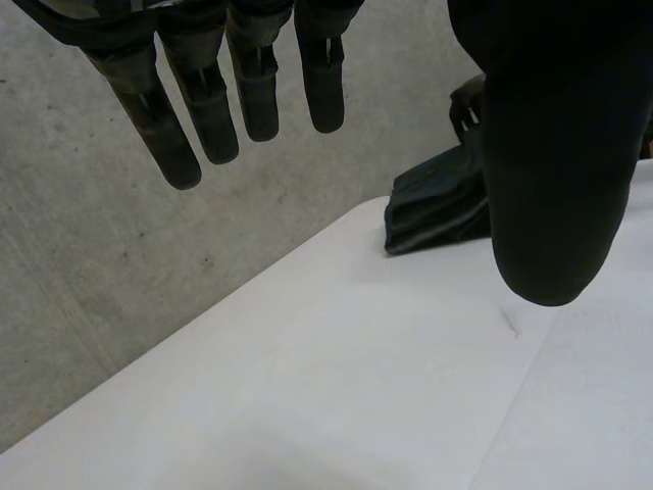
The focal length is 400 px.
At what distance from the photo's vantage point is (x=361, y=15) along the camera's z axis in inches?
39.08

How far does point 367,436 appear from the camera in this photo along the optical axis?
0.310 meters

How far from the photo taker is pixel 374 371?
1.239ft

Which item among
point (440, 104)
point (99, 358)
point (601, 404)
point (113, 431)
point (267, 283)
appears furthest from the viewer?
point (440, 104)

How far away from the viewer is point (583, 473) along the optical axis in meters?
0.228

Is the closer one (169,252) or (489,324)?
(489,324)

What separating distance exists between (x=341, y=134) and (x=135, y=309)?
586mm

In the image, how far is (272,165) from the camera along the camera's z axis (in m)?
0.809

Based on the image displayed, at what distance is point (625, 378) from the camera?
0.893ft

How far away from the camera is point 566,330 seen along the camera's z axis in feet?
1.098

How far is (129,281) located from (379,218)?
46.2cm

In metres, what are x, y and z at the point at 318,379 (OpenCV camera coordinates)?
(-0.009, 0.130, 0.398)

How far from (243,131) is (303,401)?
1.798 feet

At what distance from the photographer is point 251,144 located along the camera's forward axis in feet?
2.541

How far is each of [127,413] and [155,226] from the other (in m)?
0.295

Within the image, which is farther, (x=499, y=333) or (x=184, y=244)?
(x=184, y=244)

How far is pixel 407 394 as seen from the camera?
33.5cm

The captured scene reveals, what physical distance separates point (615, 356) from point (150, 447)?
0.422 metres

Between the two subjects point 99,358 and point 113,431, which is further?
point 99,358

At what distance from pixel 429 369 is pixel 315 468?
0.416 feet

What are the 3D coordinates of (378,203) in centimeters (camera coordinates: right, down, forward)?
(11.4, -10.1, 90.8)

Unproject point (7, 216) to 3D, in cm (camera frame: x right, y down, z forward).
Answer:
(-42.2, -4.2, 52.3)

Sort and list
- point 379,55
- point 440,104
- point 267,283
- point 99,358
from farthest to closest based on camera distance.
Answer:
1. point 440,104
2. point 379,55
3. point 267,283
4. point 99,358
